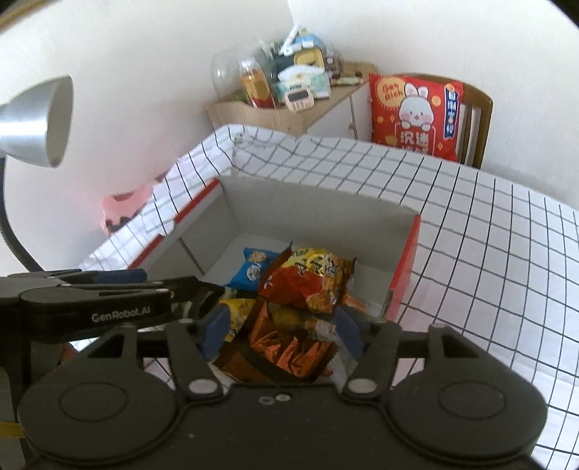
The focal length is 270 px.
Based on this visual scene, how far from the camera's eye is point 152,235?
47.7cm

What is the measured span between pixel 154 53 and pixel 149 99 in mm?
139

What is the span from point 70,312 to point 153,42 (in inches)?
29.96

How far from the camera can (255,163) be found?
0.563 meters

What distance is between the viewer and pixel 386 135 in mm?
881

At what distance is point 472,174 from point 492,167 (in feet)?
2.249

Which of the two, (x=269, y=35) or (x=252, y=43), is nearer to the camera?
(x=252, y=43)

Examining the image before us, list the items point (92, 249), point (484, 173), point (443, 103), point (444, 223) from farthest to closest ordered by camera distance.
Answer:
1. point (443, 103)
2. point (92, 249)
3. point (484, 173)
4. point (444, 223)

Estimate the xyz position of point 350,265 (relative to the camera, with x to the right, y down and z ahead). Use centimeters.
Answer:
(7.7, 2.3, 30.9)

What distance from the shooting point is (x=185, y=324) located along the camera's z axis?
0.292 ft

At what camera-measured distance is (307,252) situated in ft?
0.957

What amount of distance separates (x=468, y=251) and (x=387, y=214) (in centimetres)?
15.7

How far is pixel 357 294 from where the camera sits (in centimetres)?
30.6

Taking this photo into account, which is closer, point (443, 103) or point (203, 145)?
point (203, 145)

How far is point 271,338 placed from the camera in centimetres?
21.9

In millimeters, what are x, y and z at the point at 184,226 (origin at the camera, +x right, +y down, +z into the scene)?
(-129, -25, 334)

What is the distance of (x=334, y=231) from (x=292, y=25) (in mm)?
1072

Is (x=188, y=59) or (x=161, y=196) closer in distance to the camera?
(x=161, y=196)

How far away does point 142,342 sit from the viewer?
76 mm

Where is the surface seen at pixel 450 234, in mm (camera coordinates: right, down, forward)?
(234, -16, 327)

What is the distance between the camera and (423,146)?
0.820m

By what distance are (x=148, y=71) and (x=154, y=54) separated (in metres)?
0.056

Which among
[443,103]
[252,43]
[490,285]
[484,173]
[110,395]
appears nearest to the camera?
[110,395]
